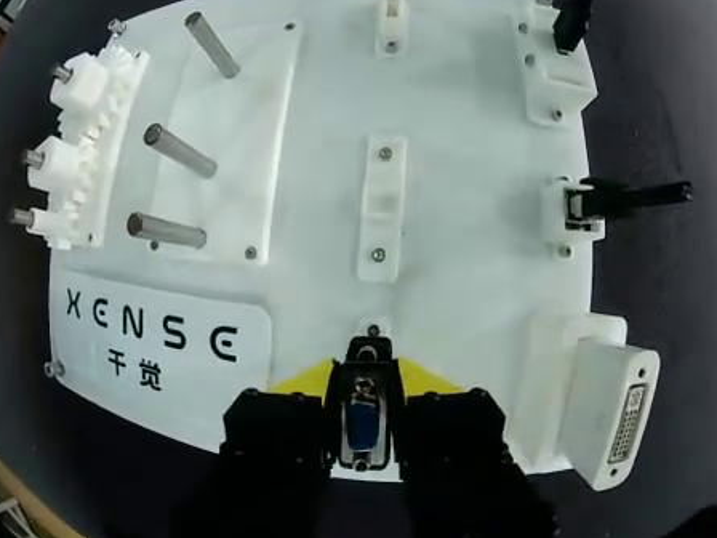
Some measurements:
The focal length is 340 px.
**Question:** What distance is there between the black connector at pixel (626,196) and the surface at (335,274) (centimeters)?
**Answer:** About 10.9 cm.

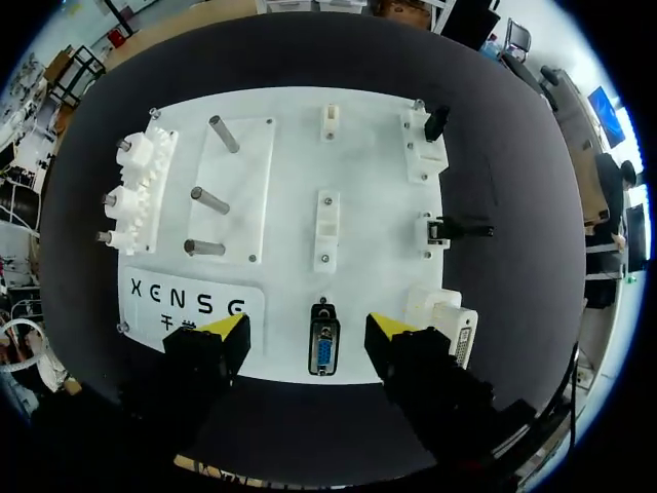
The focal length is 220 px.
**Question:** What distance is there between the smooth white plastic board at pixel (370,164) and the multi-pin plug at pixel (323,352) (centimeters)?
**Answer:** About 13.6 cm.

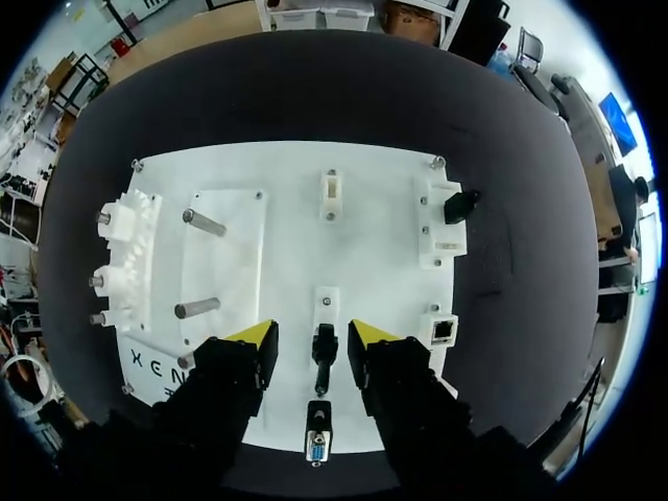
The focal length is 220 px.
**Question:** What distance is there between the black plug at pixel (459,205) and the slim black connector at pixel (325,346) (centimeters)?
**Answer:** About 10.7 cm.

